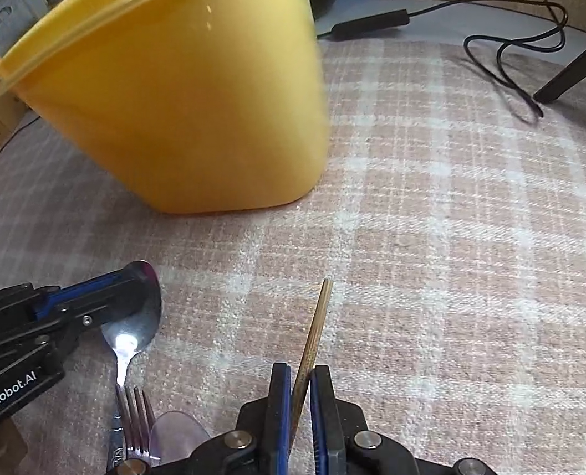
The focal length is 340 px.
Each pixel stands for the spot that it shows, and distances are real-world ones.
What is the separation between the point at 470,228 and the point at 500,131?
0.081 meters

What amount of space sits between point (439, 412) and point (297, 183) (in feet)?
0.420

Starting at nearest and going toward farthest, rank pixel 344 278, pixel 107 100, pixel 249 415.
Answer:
pixel 249 415, pixel 107 100, pixel 344 278

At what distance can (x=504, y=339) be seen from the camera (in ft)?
0.412

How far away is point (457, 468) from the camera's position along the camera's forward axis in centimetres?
5.7

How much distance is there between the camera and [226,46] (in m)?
0.097

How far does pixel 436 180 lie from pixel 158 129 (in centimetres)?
14.1

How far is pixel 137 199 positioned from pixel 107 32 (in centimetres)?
15.9

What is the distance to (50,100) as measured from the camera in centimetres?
10.7

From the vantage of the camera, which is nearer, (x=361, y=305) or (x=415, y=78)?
(x=361, y=305)

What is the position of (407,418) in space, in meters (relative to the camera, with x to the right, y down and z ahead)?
(0.048, 0.074, 0.121)

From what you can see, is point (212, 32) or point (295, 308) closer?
point (212, 32)

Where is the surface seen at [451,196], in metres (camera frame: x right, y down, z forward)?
(0.083, -0.024, 0.167)

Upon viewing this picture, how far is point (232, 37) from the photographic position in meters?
0.095

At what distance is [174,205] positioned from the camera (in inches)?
7.60

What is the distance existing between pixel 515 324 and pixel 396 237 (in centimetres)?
7.2

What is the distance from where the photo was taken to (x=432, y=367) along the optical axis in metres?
0.129

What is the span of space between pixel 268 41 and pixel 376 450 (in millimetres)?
126

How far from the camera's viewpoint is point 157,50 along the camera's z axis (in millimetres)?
92

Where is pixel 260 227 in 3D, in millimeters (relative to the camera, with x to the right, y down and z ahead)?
(-17, -5, 186)

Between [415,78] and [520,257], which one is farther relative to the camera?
[415,78]

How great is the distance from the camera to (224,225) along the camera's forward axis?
19.3 centimetres

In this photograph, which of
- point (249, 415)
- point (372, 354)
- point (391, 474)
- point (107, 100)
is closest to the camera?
point (391, 474)
